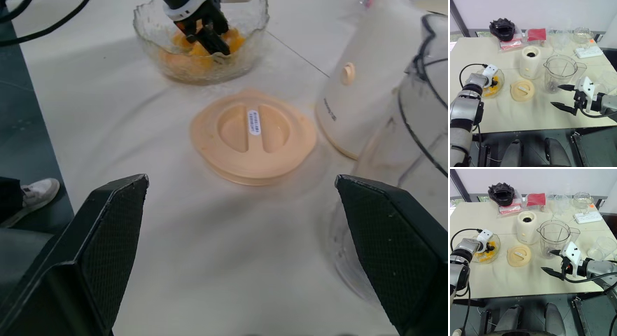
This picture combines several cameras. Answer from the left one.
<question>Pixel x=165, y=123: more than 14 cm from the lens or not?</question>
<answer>yes</answer>
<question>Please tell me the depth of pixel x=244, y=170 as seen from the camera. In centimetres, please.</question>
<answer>I'd estimate 28.3 cm.</answer>
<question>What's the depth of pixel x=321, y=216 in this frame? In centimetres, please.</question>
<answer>Roughly 26.9 cm from the viewpoint.</answer>
